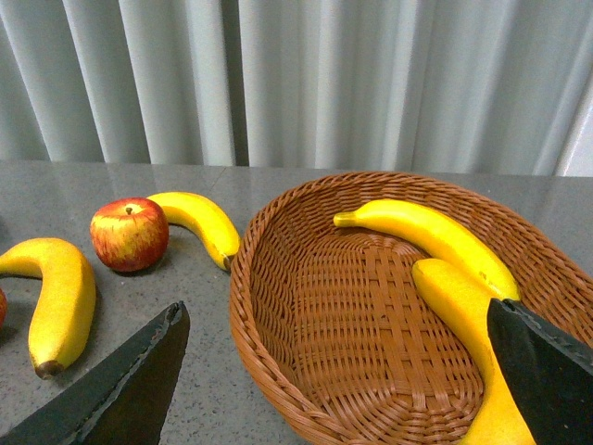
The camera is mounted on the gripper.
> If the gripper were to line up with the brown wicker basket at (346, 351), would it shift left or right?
Right
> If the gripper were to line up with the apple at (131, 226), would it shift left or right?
Left
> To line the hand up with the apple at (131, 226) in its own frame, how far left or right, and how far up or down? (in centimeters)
Left 16.5 centimeters, down 10.2 centimeters
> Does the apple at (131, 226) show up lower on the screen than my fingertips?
No
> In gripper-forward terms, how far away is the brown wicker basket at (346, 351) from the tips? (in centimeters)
11.6 centimeters
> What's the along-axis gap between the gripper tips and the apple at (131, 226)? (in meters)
0.222 meters
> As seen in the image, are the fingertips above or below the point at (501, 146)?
Below
